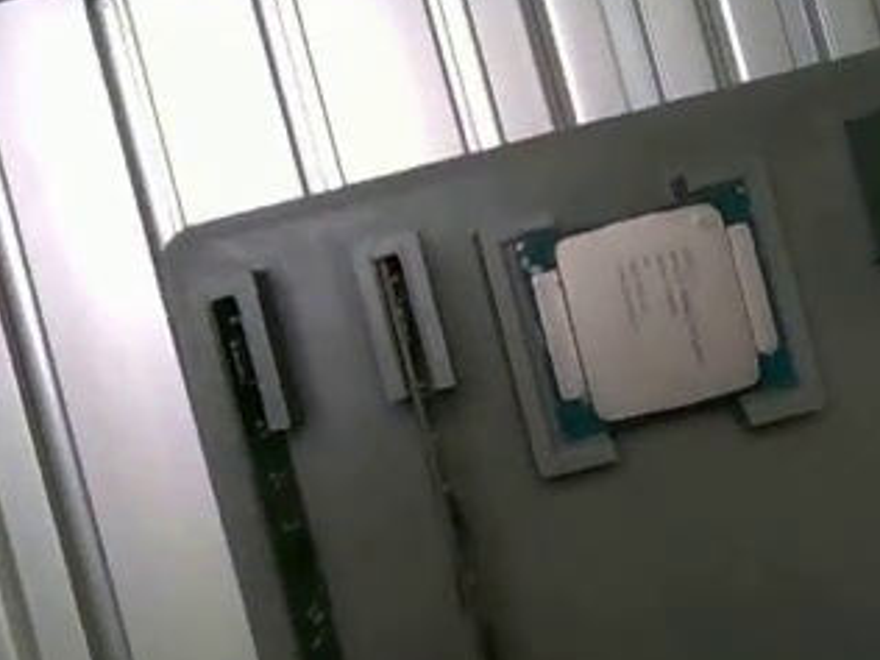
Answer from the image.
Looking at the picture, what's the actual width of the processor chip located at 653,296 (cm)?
3.8 cm.
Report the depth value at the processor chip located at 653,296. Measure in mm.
239 mm.
